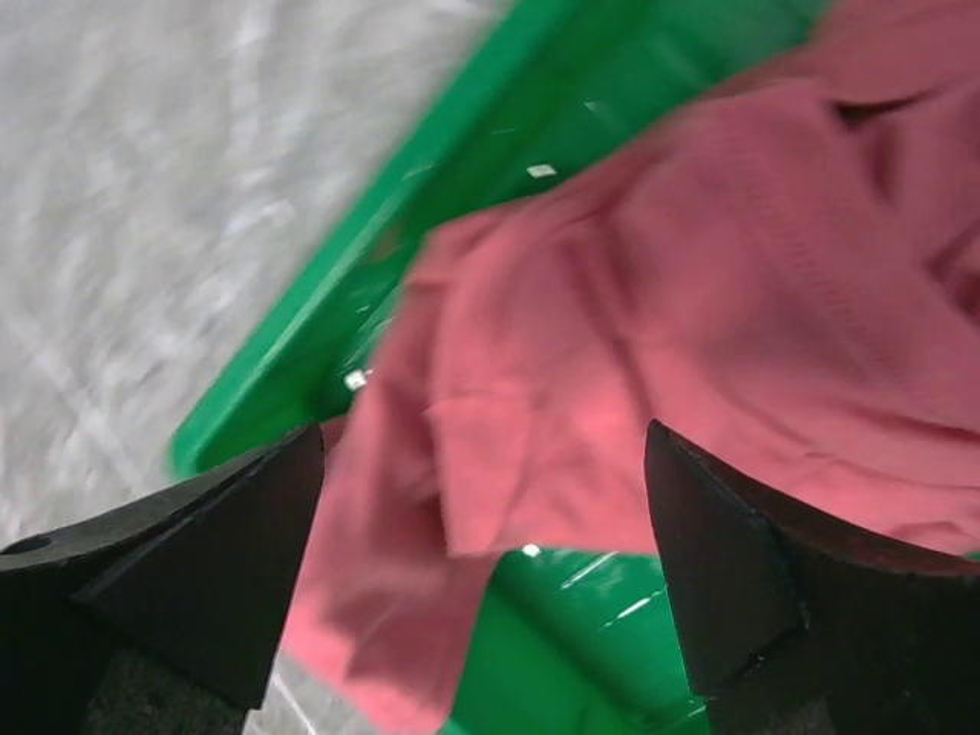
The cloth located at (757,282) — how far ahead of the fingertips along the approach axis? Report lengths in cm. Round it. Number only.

3

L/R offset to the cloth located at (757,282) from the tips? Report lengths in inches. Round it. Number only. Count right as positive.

+3

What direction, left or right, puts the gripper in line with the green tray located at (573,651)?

right

